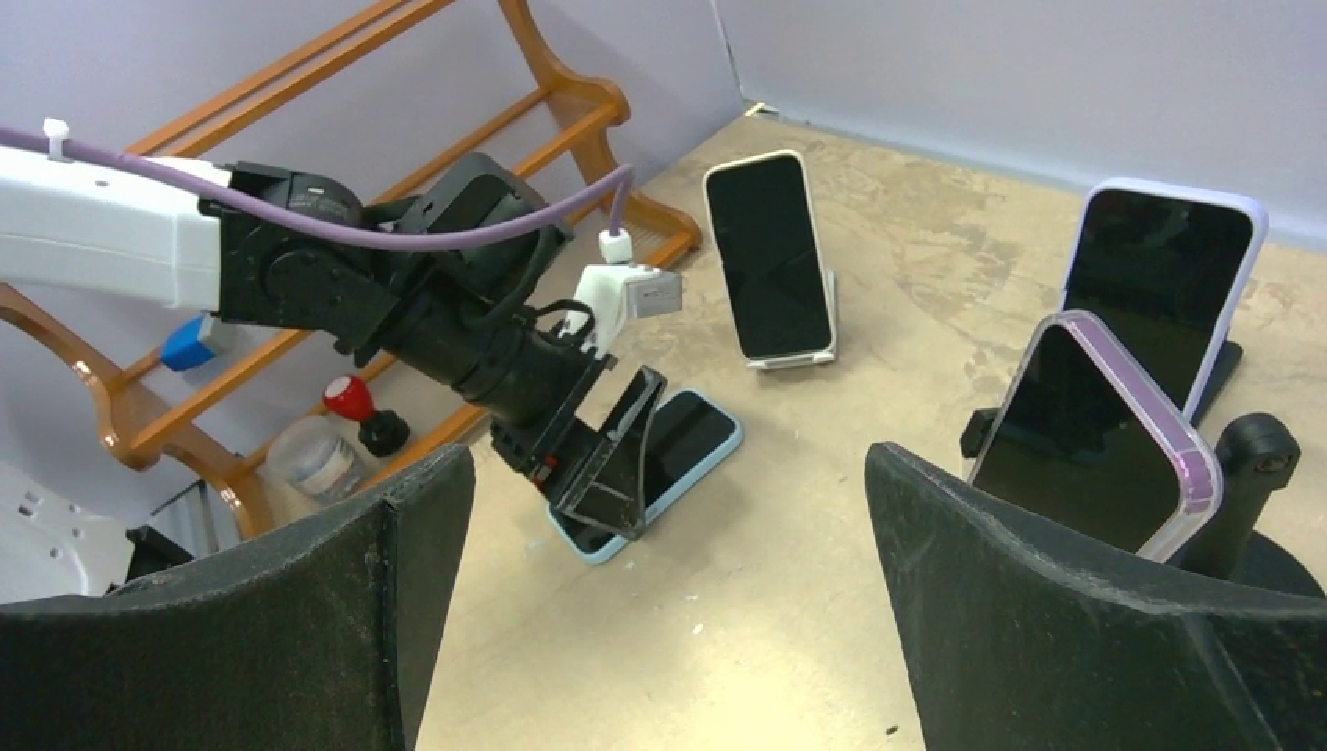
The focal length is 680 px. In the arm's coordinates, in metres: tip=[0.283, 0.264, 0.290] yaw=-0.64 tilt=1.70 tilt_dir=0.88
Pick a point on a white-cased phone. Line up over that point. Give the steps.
White-cased phone: pixel (767, 258)
Where the gripper would land: below the image
Error right in the image ≈ 0.011 m
Error up in the image ≈ 0.322 m
Image right, in the arm's axes = (cos(yaw), sin(yaw)) = (cos(-0.64), sin(-0.64)) = (0.802, -0.597)
Image up, in the arm's axes = (-sin(yaw), cos(yaw)) = (0.597, 0.802)
Move = error right * image right + error up * image up = 0.011 * (0.802, -0.597) + 0.322 * (0.597, 0.802) = (0.201, 0.252) m
New position = tip + move = (0.283, 0.264) + (0.201, 0.252) = (0.484, 0.516) m
Distance to move = sqrt(0.201^2 + 0.252^2) = 0.322 m
Already lined up (within 0.02 m)? 0.322 >= 0.02, so no
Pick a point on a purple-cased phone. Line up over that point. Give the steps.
Purple-cased phone: pixel (1096, 429)
Where the gripper would land: below the image
Error right in the image ≈ 0.110 m
Error up in the image ≈ 0.042 m
Image right, in the arm's axes = (cos(yaw), sin(yaw)) = (cos(-0.64), sin(-0.64)) = (0.802, -0.597)
Image up, in the arm's axes = (-sin(yaw), cos(yaw)) = (0.597, 0.802)
Move = error right * image right + error up * image up = 0.110 * (0.802, -0.597) + 0.042 * (0.597, 0.802) = (0.113, -0.032) m
New position = tip + move = (0.283, 0.264) + (0.113, -0.032) = (0.396, 0.232) m
Distance to move = sqrt(0.113^2 + (-0.032)^2) = 0.117 m
Already lined up (within 0.02 m)? 0.117 >= 0.02, so no
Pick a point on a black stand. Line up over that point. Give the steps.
Black stand: pixel (1260, 454)
Where the gripper would land: below the image
Error right in the image ≈ 0.171 m
Error up in the image ≈ 0.055 m
Image right, in the arm's axes = (cos(yaw), sin(yaw)) = (cos(-0.64), sin(-0.64)) = (0.802, -0.597)
Image up, in the arm's axes = (-sin(yaw), cos(yaw)) = (0.597, 0.802)
Move = error right * image right + error up * image up = 0.171 * (0.802, -0.597) + 0.055 * (0.597, 0.802) = (0.170, -0.058) m
New position = tip + move = (0.283, 0.264) + (0.170, -0.058) = (0.453, 0.206) m
Distance to move = sqrt(0.170^2 + (-0.058)^2) = 0.180 m
Already lined up (within 0.02 m)? 0.180 >= 0.02, so no
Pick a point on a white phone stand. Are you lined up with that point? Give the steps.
White phone stand: pixel (795, 362)
Where the gripper would land: below the image
Error right in the image ≈ 0.009 m
Error up in the image ≈ 0.294 m
Image right, in the arm's axes = (cos(yaw), sin(yaw)) = (cos(-0.64), sin(-0.64)) = (0.802, -0.597)
Image up, in the arm's axes = (-sin(yaw), cos(yaw)) = (0.597, 0.802)
Move = error right * image right + error up * image up = 0.009 * (0.802, -0.597) + 0.294 * (0.597, 0.802) = (0.183, 0.230) m
New position = tip + move = (0.283, 0.264) + (0.183, 0.230) = (0.466, 0.494) m
Distance to move = sqrt(0.183^2 + 0.230^2) = 0.294 m
Lined up (within 0.02 m)? 0.294 >= 0.02, so no
